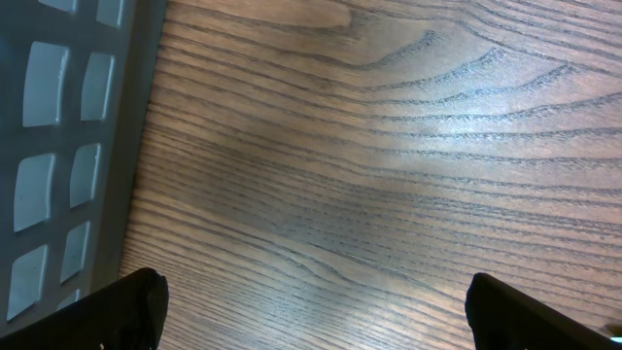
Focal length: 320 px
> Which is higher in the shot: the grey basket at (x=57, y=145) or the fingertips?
The grey basket at (x=57, y=145) is higher in the shot.
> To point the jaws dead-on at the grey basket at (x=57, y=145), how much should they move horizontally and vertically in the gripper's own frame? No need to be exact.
You'd move 9 cm to the left and 3 cm up.
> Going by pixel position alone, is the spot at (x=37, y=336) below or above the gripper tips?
The spot at (x=37, y=336) appears below the gripper tips in the shot.
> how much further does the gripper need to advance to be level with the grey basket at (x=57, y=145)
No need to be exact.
Close to 3 cm.
